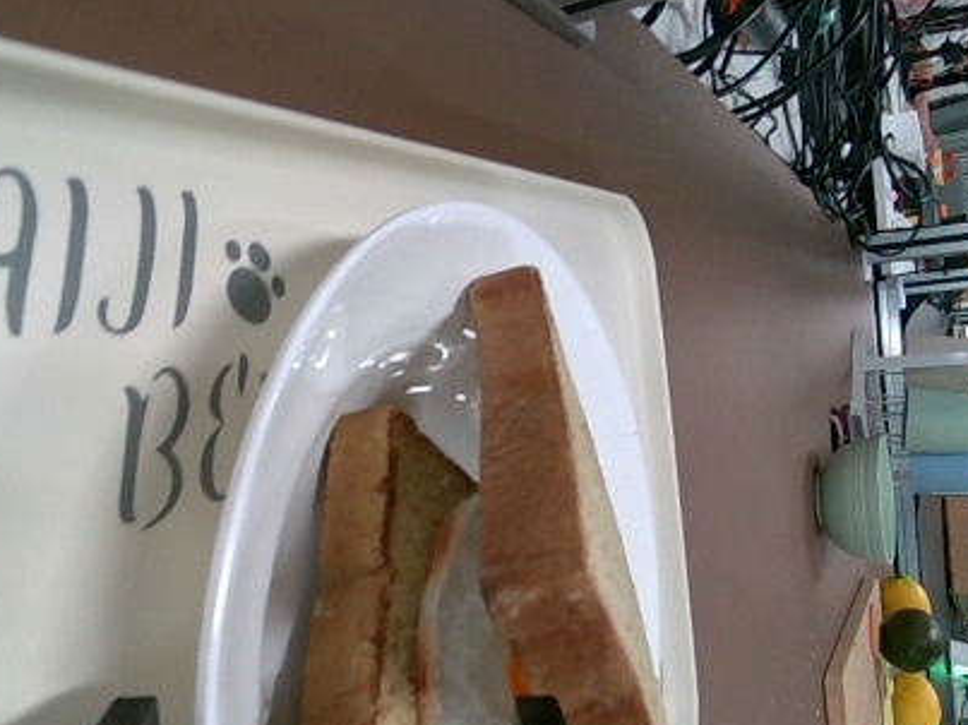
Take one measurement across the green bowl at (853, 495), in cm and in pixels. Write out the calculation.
Physical size ≈ 10.8 cm
Edge pixels: (857, 440), (857, 555)
Size in the image = 555 − 440 = 115 px
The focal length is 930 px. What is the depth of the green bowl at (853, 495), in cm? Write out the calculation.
Distance from the camera = focal length × physical size / size in the image = 930 × 10.8 / 115 = 87.3 cm
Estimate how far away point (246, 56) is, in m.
0.227
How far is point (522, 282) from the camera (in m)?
0.235
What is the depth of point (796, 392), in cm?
81.6
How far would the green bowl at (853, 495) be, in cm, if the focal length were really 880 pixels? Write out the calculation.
Distance from the camera = focal length × physical size / size in the image = 880 × 10.8 / 115 = 82.6 cm
